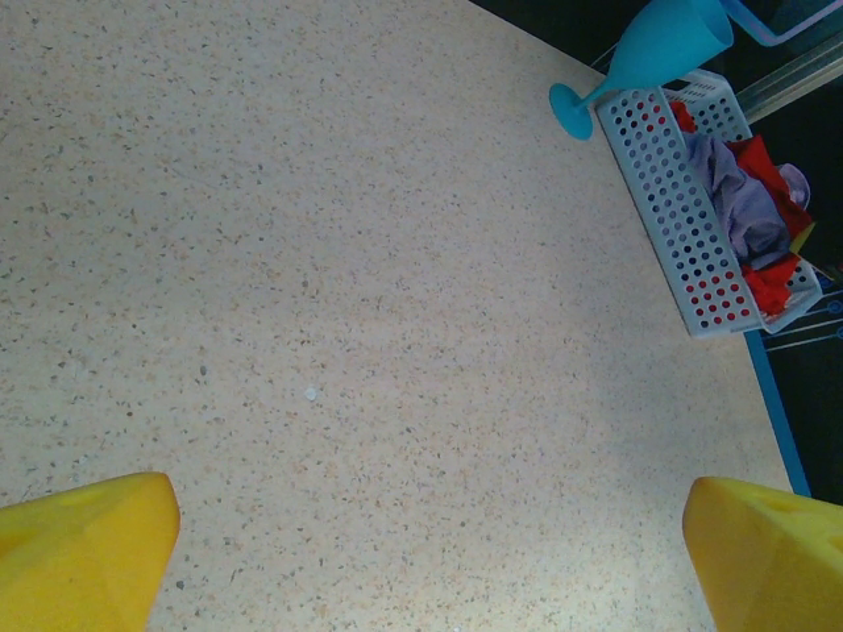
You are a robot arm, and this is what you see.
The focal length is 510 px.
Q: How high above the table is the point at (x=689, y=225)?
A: 0.050 m
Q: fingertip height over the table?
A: 0.209 m
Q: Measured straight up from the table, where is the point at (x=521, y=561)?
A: 0.000 m
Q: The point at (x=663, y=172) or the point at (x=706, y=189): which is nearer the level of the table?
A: the point at (x=663, y=172)
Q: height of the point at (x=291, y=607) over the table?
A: 0.000 m
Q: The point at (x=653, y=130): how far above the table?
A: 0.056 m
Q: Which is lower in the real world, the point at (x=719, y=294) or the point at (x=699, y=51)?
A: the point at (x=719, y=294)
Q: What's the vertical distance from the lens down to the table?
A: 0.290 m
